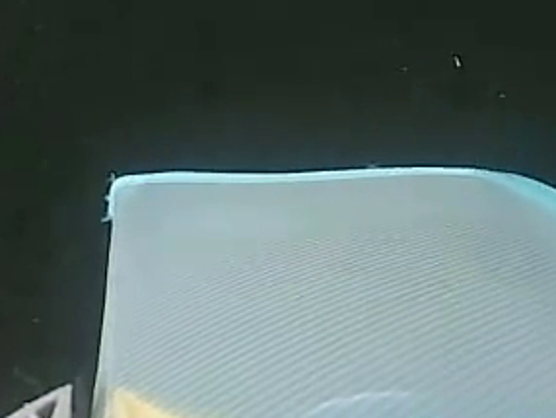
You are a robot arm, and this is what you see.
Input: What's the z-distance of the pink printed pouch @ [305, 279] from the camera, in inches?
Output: I'd need a view that shows the pink printed pouch, and this one doesn't.
Input: What's the as-the-crow-flies distance from pixel [253, 306] to the pouch @ [389, 339], in inches?
Output: 1.4 inches
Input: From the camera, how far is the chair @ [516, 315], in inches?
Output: I don't see a chair.
Input: Is pixel [553, 183] out past 6.5 inches from the camera?
Output: yep
